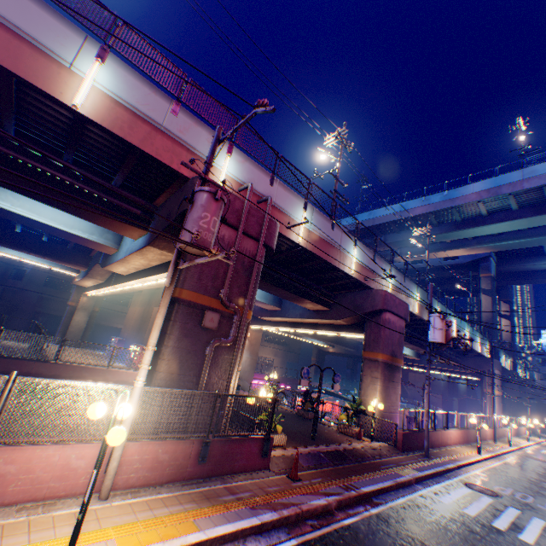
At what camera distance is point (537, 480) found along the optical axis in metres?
15.6

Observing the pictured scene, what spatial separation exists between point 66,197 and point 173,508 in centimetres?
1109

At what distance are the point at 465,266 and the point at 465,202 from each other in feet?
59.7

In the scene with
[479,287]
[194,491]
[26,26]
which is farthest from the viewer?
[479,287]

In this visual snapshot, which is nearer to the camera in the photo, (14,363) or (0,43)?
(0,43)

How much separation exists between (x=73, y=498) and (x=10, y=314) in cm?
4385

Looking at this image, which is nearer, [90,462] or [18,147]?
[90,462]

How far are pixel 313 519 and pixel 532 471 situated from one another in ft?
66.4

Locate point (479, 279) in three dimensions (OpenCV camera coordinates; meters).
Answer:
(32.30, 1.00, 42.62)

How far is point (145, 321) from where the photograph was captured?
2861 centimetres

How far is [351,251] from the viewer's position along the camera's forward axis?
17.5 m

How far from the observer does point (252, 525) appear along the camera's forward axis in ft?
19.6

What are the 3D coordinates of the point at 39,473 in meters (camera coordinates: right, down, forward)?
(-4.55, 3.92, 5.32)

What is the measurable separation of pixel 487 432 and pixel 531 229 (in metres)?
24.4

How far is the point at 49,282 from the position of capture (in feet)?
131

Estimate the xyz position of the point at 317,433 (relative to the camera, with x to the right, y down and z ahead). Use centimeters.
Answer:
(236, 848, 1439)

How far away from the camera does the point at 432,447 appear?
17516 millimetres

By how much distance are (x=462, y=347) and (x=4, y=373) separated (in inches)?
908

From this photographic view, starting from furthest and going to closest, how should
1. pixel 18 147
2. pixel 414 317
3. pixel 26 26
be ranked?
pixel 414 317
pixel 18 147
pixel 26 26

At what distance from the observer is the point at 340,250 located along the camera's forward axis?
1675cm

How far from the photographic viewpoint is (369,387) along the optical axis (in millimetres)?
17484

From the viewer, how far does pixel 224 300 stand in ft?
32.2

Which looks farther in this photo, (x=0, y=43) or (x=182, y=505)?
(x=0, y=43)
